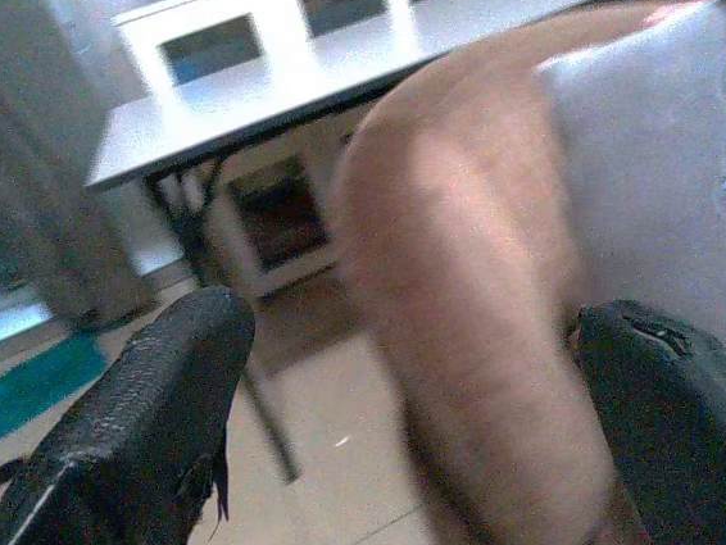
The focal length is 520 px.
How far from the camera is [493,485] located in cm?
41.3

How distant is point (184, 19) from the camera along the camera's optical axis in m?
1.21

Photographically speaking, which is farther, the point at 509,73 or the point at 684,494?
the point at 509,73

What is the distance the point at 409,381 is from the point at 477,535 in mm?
217

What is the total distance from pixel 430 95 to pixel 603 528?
0.51 metres

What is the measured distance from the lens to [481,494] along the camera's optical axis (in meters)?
0.43

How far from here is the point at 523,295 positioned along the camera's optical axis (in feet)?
1.65

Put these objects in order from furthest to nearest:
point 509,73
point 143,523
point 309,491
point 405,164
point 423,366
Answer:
1. point 309,491
2. point 509,73
3. point 405,164
4. point 423,366
5. point 143,523

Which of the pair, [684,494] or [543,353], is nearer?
[684,494]

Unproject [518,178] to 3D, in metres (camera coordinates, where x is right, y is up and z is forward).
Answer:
(0.192, 0.115, 0.636)

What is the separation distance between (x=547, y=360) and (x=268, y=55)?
3.445 feet

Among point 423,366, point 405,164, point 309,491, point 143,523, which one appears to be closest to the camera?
point 143,523

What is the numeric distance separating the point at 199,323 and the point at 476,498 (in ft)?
1.37

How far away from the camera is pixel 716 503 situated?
64mm

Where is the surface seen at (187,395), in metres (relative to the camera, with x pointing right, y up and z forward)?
(-0.024, -0.017, 0.072)

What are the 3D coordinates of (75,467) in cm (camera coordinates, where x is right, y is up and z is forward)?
(-3.1, -2.1, 5.7)

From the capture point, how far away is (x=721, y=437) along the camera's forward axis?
0.06m

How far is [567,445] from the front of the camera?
42.3 cm

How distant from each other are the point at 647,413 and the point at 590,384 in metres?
0.02

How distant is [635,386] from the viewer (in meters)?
0.08

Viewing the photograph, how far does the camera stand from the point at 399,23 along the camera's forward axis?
1104mm

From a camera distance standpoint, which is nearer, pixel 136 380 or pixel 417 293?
pixel 136 380

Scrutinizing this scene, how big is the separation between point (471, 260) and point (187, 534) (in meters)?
0.42
